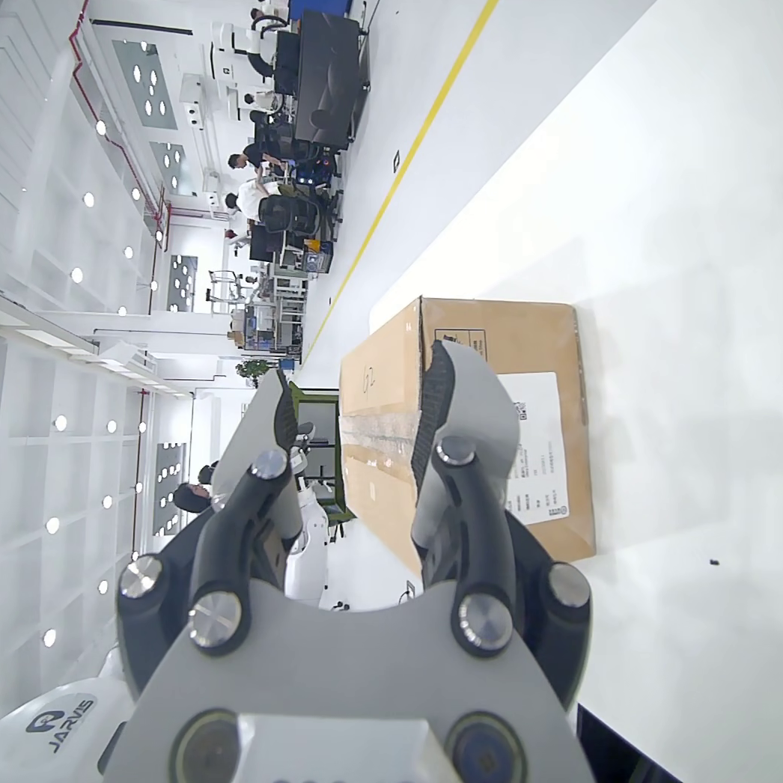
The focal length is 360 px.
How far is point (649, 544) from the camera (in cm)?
26.7
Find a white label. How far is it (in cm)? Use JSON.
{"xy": [537, 479], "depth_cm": 30.6}
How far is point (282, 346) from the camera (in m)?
6.334
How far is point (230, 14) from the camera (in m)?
3.928
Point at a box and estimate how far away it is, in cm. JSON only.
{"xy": [530, 342], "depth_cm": 31.6}
